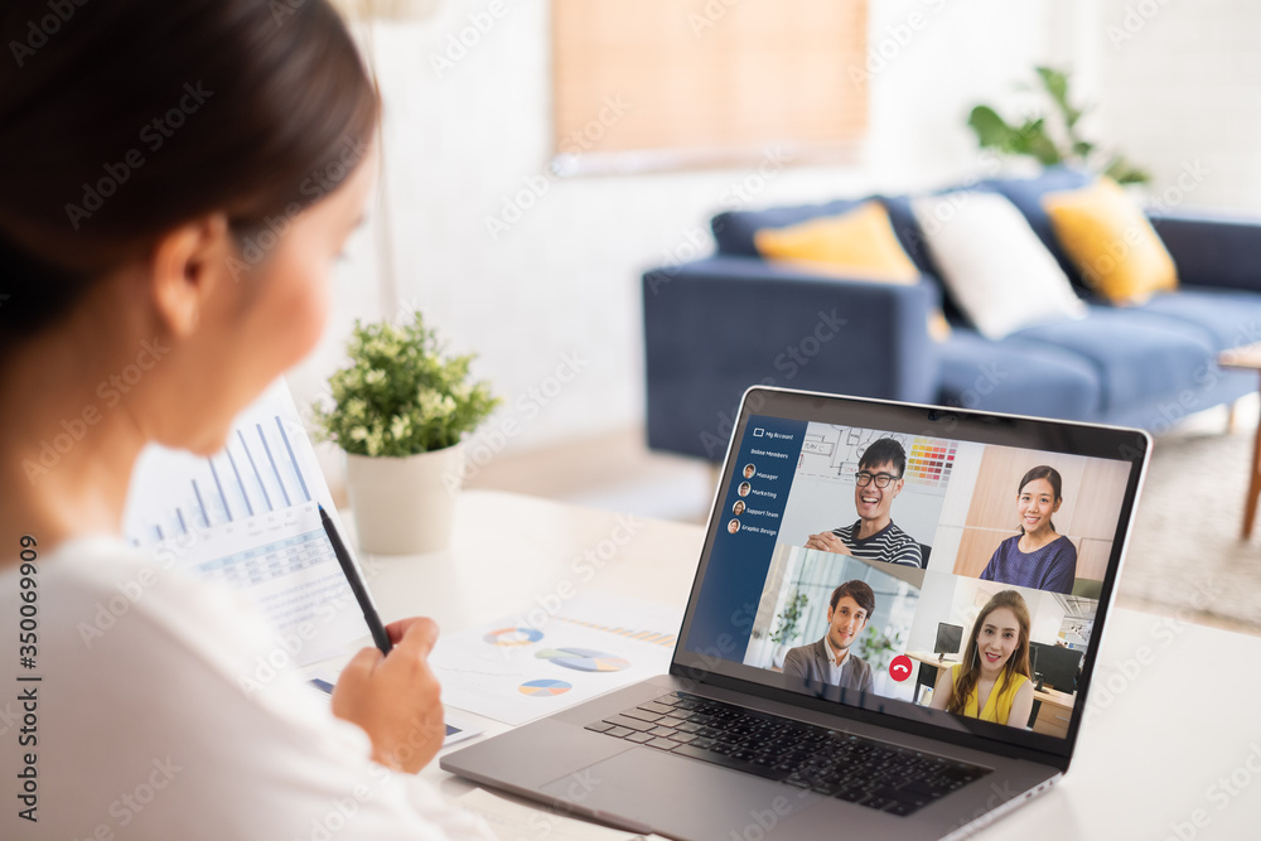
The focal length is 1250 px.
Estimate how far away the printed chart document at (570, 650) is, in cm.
103.2
